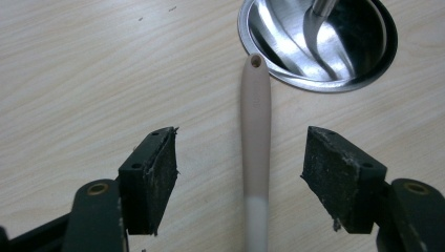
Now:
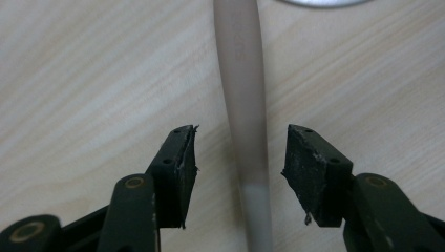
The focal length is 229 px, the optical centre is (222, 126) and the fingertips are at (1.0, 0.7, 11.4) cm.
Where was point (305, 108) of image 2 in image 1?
[301, 153]
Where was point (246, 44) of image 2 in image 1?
[260, 99]
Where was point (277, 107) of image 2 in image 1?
[278, 149]
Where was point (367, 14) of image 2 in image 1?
[354, 95]
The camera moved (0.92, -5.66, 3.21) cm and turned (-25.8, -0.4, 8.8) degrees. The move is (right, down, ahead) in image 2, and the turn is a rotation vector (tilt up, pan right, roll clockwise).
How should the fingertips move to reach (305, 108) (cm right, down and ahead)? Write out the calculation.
Match in image 1: (301, 153)
Lens distortion: small
Corrected for the turn = (301, 153) rotated by (25.8, 0.4, -8.8) degrees = (303, 33)
Disparity in y = 33 - 108 = -75 px
Pixels from centre = 33 - 126 = -93 px
Depth = (focal length × move down - pixels from centre × move ahead) / disparity = (229 × (-5.66) - (-93) × 3.21) / (-75) = (-1296.14 - (-298.53)) / (-75) = -997.61 / (-75) = 13.3 cm
Right of the camera = (x - centre x) × depth / focal length = (305 - 222) × 13.3 / 229 = 4.8 cm
Down from the camera = (y - centre y) × depth / focal length = (108 - 126) × 13.3 / 229 = -1.0 cm
Offset = (right, down, depth) - fingertips = (4.8, -1.0, 13.3) - (1.0, 0.7, 11.4) = (3.8, -1.7, 1.9) cm
Is that point where the fingertips would close? no
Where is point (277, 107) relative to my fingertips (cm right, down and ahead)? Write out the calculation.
Match in image 1: (278, 149)
Lens distortion: small
Corrected for the turn = (278, 149) rotated by (25.8, 0.4, -8.8) degrees = (278, 33)
Disparity in y = 33 - 107 = -74 px
Pixels from centre = 33 - 126 = -93 px
Depth = (focal length × move down - pixels from centre × move ahead) / disparity = (229 × (-5.66) - (-93) × 3.21) / (-74) = (-1296.14 - (-298.53)) / (-74) = -997.61 / (-74) = 13.5 cm
Right of the camera = (x - centre x) × depth / focal length = (277 - 222) × 13.5 / 229 = 3.2 cm
Down from the camera = (y - centre y) × depth / focal length = (107 - 126) × 13.5 / 229 = -1.1 cm
Offset = (right, down, depth) - fingertips = (3.2, -1.1, 13.5) - (1.0, 0.7, 11.4) = (2.2, -1.8, 2.1) cm
Is that point where the fingertips would close? no
